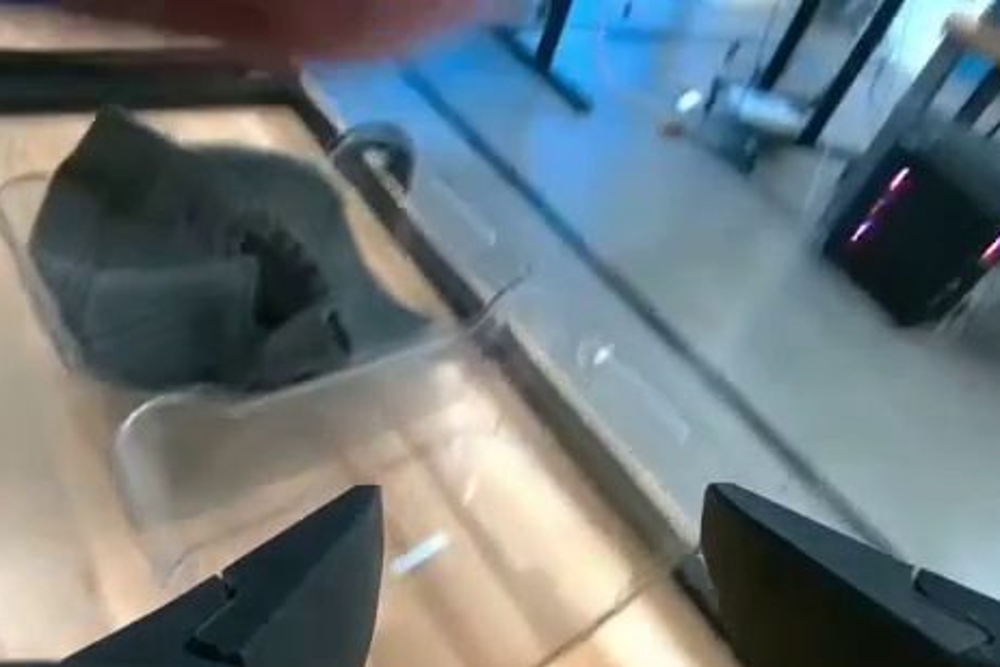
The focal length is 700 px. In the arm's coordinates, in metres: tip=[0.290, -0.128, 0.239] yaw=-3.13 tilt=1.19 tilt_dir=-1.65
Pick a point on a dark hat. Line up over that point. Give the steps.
Dark hat: pixel (185, 247)
Going straight down, the gripper lands: below the image
Error right in the image ≈ -0.147 m
Error up in the image ≈ 0.266 m
Image right, in the arm's axes = (cos(yaw), sin(yaw)) = (cos(-3.13), sin(-3.13)) = (-1.000, -0.012)
Image up, in the arm's axes = (-sin(yaw), cos(yaw)) = (0.012, -1.000)
Move = error right * image right + error up * image up = -0.147 * (-1.000, -0.012) + 0.266 * (0.012, -1.000) = (0.150, -0.264) m
Goal = tip + move = (0.290, -0.128) + (0.150, -0.264) = (0.440, -0.392) m
Length of the move = sqrt(0.150^2 + (-0.264)^2) = 0.304 m
Already lined up (within 0.02 m)? 0.304 >= 0.02, so no
